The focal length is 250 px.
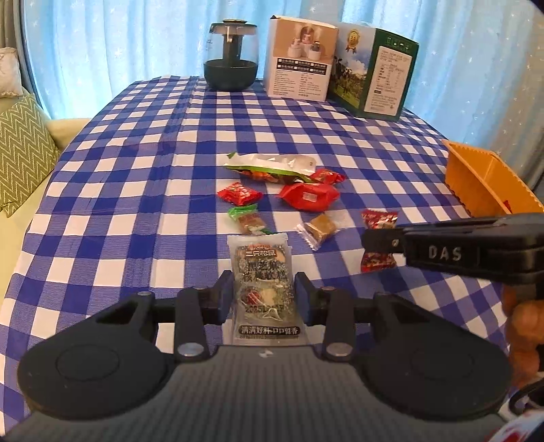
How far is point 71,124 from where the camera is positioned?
767 mm

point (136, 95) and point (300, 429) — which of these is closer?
point (300, 429)

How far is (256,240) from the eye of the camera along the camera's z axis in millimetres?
163

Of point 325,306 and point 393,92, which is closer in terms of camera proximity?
point 325,306

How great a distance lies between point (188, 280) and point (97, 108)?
3.526ft

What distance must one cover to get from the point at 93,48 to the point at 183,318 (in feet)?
3.715

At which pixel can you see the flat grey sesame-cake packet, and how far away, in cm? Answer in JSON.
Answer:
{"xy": [260, 269], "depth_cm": 15.0}

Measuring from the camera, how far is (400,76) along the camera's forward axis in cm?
42.6

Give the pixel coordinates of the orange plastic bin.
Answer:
(490, 177)

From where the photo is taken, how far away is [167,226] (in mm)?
226

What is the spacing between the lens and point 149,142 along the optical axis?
0.325 metres

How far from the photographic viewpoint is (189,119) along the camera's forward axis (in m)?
0.385

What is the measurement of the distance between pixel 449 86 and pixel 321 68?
0.603m

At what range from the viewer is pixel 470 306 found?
0.187 metres

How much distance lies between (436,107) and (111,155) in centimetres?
101.7

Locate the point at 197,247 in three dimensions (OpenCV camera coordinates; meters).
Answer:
(-0.058, 0.028, 0.214)

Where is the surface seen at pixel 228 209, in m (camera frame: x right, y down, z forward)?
(-0.036, -0.005, 0.251)

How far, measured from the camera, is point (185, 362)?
0.055 meters

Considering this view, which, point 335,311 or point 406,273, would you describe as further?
point 406,273
